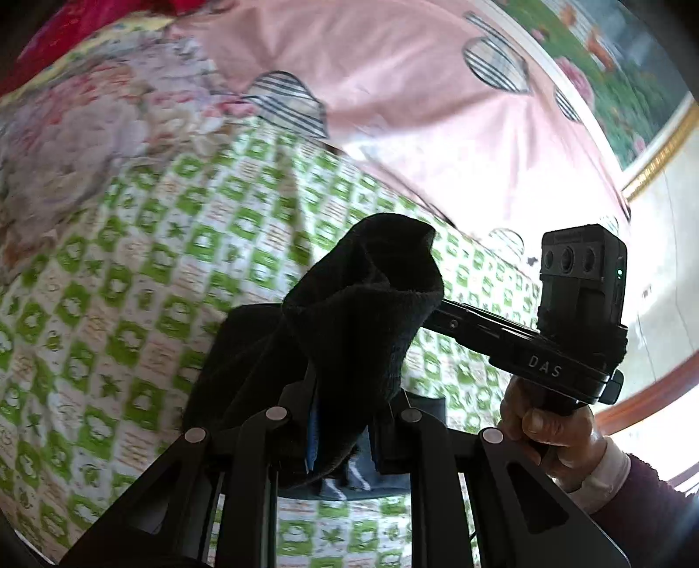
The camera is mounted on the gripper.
[request] distance camera pixel [345, 147]
[A] 184 millimeters
[B] 892 millimeters
[C] 1960 millimeters
[D] 406 millimeters
[reply] [D] 406 millimeters
[request] distance camera pixel [200, 268]
[A] 591 millimeters
[B] 271 millimeters
[reply] [B] 271 millimeters
[request] distance camera pixel [289, 88]
[A] 529 millimeters
[B] 215 millimeters
[C] 337 millimeters
[D] 829 millimeters
[reply] [C] 337 millimeters
[request] distance camera pixel [528, 361]
[A] 67 millimeters
[B] 104 millimeters
[reply] [B] 104 millimeters
[request] distance camera pixel [513, 349]
[A] 110 millimeters
[B] 215 millimeters
[C] 420 millimeters
[reply] [A] 110 millimeters
